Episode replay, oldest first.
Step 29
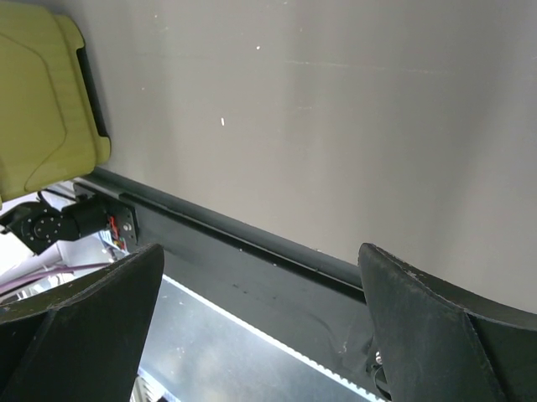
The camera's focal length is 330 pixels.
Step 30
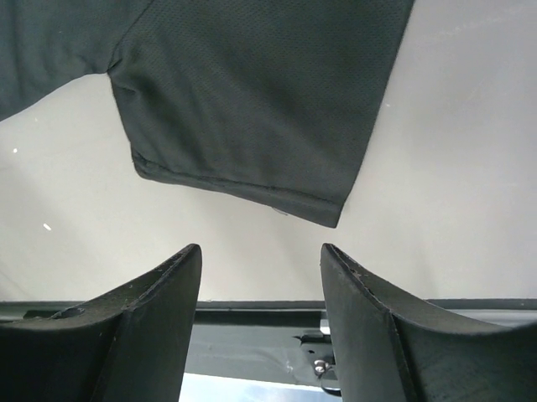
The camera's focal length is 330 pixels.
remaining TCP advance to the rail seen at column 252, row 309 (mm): 48
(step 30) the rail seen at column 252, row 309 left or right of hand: left
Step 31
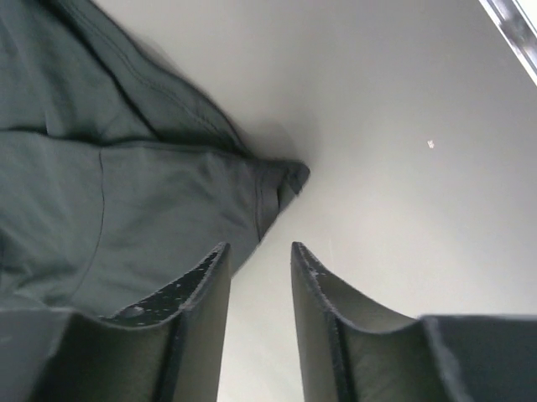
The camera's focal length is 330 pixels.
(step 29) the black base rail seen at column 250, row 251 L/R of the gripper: left
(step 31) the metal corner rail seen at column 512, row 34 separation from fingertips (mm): 136
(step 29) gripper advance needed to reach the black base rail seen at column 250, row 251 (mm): 139
